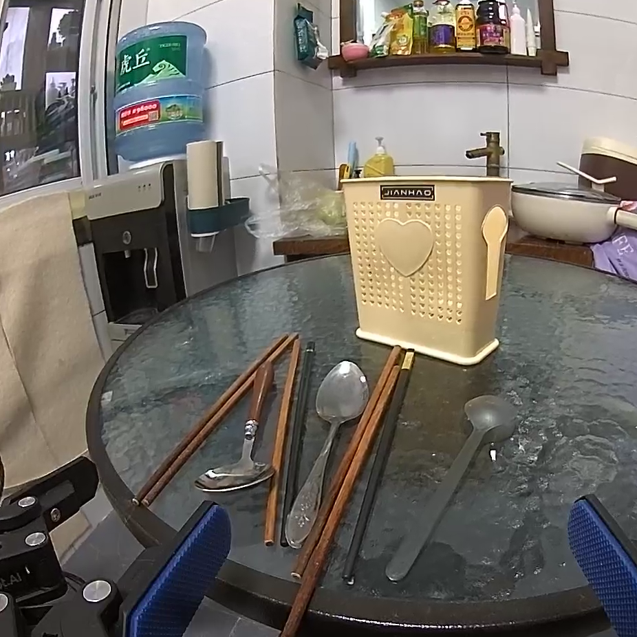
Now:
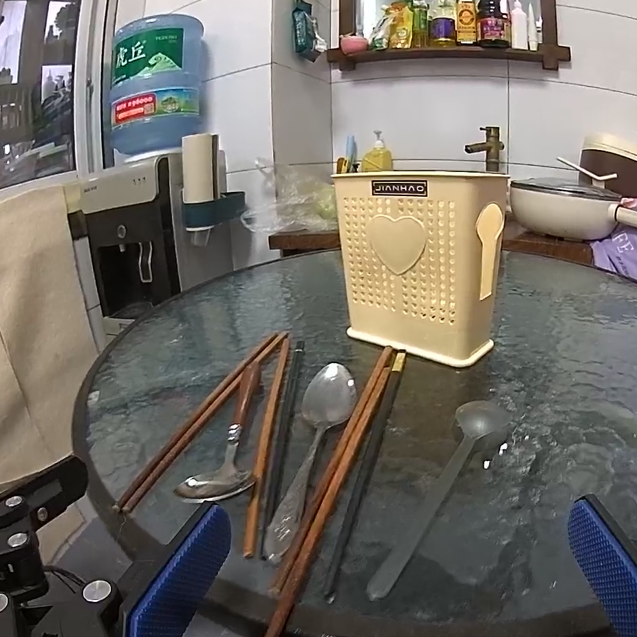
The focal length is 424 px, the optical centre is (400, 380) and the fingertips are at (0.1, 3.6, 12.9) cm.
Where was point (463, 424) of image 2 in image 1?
[472, 417]
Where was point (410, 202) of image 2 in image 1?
[417, 206]
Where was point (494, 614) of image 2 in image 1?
[508, 593]
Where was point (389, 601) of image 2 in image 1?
[405, 583]
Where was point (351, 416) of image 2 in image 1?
[364, 411]
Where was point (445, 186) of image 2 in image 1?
[451, 190]
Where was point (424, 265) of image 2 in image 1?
[431, 266]
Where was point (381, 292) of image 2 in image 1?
[390, 293]
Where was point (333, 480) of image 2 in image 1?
[350, 471]
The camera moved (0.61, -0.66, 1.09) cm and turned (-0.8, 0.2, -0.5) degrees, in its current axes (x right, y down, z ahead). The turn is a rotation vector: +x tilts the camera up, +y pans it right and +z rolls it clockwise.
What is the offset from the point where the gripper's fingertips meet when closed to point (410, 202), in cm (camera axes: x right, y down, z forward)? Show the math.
In image 1: (417, 206)
Lens distortion: small
Without the rotation = (417, 206) rotated by (0.8, -0.2, 0.5) degrees = (417, 199)
Shift in x = 417 - 410 = 7 px, too small to triangulate
Estimated depth ≈ 30.4 cm
Right of the camera ≈ 0.8 cm
Down from the camera ≈ -13.6 cm
Offset = (right, down, depth) - fingertips = (0.8, -13.6, 30.4) - (0.1, 3.6, 12.9) = (0.7, -17.2, 17.5) cm
Between the fingers? no
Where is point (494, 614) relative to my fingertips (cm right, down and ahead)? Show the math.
In image 1: (508, 593)
Lens distortion: too large to triangulate
Estimated depth ≈ 15.3 cm
Right of the camera ≈ 3.9 cm
Down from the camera ≈ 9.7 cm
Offset = (right, down, depth) - fingertips = (3.9, 9.7, 15.3) - (0.1, 3.6, 12.9) = (3.8, 6.1, 2.4) cm
Between the fingers? no
